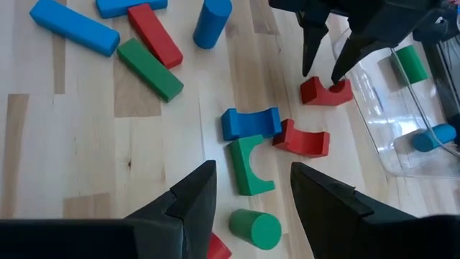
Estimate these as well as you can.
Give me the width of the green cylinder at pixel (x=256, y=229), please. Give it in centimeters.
2.8 cm
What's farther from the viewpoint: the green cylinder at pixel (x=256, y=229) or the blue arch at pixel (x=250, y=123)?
the blue arch
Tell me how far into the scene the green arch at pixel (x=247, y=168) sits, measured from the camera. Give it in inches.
9.4 in
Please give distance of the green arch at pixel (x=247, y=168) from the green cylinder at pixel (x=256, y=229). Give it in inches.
2.5 in
